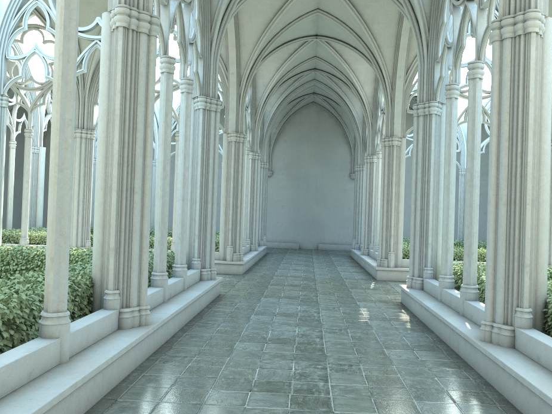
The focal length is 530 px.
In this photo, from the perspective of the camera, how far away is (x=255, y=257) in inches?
749

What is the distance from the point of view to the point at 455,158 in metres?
9.04

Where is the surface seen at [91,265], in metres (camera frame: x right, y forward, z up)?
(-2.77, 7.95, -0.88)

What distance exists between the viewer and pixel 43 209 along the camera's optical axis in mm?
28919

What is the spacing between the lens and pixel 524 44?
5.88 meters

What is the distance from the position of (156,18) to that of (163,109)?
183 centimetres

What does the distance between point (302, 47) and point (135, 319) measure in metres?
14.1

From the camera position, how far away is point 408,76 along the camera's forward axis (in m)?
15.0

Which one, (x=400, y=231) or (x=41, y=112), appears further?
(x=41, y=112)

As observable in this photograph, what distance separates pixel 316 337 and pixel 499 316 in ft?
8.44

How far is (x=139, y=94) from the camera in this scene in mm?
6252

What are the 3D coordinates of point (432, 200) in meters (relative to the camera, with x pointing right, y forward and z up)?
(3.06, 10.38, 0.12)

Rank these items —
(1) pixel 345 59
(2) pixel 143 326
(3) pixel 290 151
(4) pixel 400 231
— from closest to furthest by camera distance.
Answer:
(2) pixel 143 326 → (4) pixel 400 231 → (1) pixel 345 59 → (3) pixel 290 151

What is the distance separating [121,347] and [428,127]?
297 inches

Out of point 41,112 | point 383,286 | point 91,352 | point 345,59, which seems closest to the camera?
point 91,352

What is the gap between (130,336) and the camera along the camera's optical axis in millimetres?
5735

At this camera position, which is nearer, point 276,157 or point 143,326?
point 143,326

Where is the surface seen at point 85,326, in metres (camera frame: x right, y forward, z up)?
(-1.85, 5.16, -1.16)

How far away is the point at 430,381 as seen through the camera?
5.68 m

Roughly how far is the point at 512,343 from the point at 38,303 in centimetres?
492

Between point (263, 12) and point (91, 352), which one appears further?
point (263, 12)

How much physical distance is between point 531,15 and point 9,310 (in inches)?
237

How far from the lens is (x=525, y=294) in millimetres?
5758
